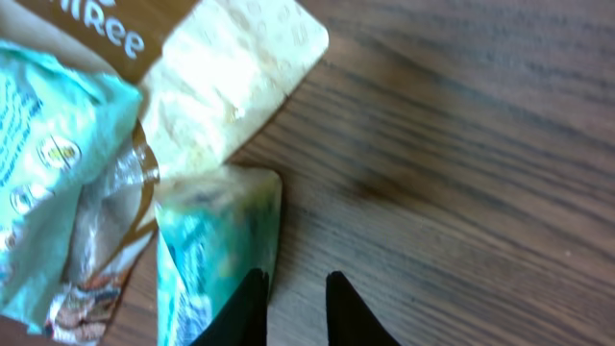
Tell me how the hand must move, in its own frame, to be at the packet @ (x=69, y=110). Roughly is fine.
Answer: 8 centimeters left, 5 centimeters up, 3 centimeters forward
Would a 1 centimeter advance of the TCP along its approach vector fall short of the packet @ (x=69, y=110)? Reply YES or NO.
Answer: YES
